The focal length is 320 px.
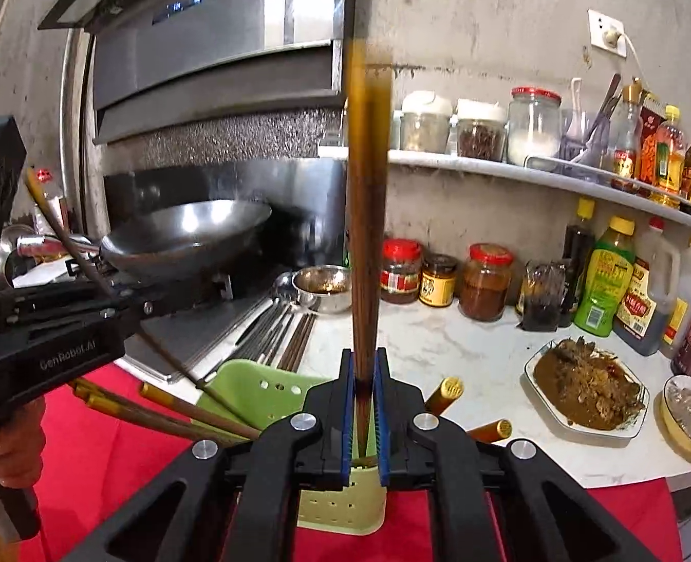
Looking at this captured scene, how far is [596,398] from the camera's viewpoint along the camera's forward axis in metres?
0.318

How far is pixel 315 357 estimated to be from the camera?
0.472 metres

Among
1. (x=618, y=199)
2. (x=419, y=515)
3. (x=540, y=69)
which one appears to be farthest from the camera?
(x=540, y=69)

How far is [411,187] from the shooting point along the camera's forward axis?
1.954 ft

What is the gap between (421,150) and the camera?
1.532 ft

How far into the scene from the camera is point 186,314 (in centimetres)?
54.0

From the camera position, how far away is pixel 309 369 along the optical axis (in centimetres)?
44.6

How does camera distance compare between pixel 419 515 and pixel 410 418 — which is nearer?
pixel 410 418

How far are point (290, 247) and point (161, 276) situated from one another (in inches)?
12.92

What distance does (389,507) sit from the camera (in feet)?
0.815

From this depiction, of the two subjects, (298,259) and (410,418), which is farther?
(298,259)

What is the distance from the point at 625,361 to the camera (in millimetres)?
410

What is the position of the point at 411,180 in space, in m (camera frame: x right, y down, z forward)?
(0.128, -0.196, 0.589)

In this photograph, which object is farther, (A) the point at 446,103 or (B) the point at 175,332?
(B) the point at 175,332

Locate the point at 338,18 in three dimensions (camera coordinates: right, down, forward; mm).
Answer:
(-20, -485, 437)

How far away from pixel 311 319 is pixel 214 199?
1.422ft

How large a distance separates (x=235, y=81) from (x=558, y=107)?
641mm

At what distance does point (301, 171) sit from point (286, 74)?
217mm

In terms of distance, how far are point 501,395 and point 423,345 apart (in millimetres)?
157

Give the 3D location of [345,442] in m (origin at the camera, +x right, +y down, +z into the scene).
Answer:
(0.000, 0.040, 0.071)

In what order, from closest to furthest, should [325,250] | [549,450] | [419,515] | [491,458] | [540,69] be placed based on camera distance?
[491,458], [419,515], [549,450], [540,69], [325,250]

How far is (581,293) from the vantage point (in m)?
0.510

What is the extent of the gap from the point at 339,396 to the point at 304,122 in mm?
636
